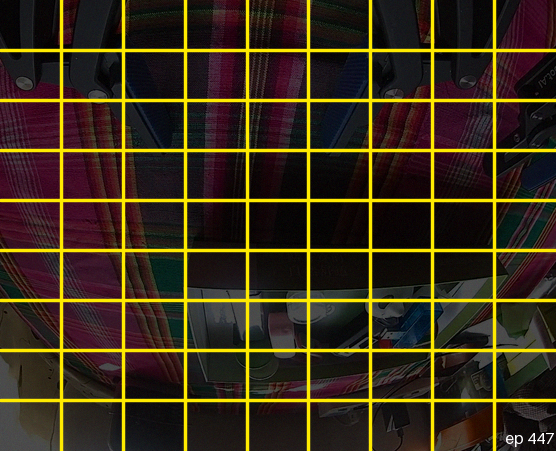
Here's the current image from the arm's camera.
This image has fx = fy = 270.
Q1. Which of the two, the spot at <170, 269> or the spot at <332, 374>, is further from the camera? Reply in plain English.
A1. That's the spot at <332, 374>.

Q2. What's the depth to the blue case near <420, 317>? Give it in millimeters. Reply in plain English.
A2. The blue case near <420, 317> sits about 180 mm away.

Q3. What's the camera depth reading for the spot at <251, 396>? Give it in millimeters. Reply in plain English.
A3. The camera is 371 mm from the spot at <251, 396>.

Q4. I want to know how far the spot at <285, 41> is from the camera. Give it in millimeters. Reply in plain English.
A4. Close to 94 mm.

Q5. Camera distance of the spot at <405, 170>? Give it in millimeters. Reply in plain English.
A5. The spot at <405, 170> sits about 139 mm away.

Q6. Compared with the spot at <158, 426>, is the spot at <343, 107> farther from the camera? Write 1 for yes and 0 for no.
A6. 0

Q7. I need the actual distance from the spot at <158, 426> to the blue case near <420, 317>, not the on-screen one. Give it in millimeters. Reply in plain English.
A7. Straight line: 347 mm.

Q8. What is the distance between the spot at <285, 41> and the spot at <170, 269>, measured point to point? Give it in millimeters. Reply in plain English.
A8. About 150 mm, straight-line.

